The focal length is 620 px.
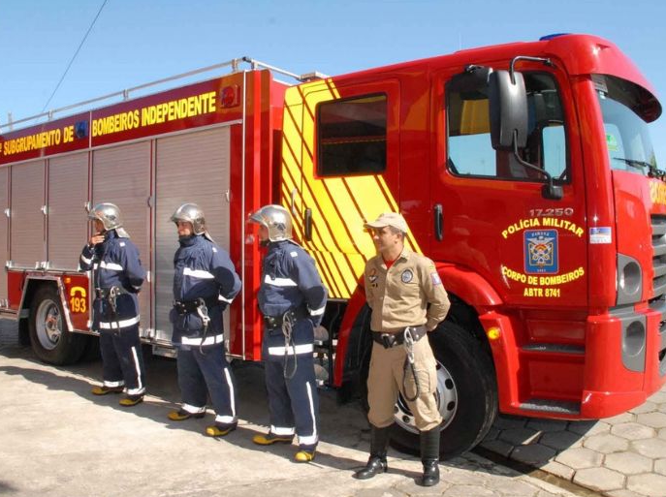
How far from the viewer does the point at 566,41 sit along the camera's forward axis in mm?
3735

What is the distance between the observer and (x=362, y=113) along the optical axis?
14.9 feet

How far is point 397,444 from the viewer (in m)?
4.28

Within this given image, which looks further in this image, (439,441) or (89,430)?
(89,430)

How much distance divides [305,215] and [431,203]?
102 centimetres

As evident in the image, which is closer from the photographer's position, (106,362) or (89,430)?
(89,430)

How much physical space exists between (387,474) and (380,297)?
45.2 inches

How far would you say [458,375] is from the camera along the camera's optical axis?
4005 mm

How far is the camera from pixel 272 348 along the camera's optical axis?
14.1ft

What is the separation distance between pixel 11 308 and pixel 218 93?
14.3 ft

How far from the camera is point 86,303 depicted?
6439 millimetres

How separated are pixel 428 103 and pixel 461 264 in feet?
3.66

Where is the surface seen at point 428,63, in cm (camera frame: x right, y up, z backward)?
(64, 126, -422)

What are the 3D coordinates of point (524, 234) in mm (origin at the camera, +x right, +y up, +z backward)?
(1172, 83, -3798)

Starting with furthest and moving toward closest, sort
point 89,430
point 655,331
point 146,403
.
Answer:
point 146,403
point 89,430
point 655,331

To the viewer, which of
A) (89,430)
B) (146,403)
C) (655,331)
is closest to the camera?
(655,331)

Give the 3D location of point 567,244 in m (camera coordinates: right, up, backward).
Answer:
(1.38, 0.02, -3.65)

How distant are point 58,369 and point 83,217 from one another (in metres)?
1.87

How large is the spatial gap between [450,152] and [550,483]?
222cm

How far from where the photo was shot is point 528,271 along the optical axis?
378cm

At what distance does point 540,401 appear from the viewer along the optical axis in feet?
12.3

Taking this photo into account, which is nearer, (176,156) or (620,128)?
(620,128)

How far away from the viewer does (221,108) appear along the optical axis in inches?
202
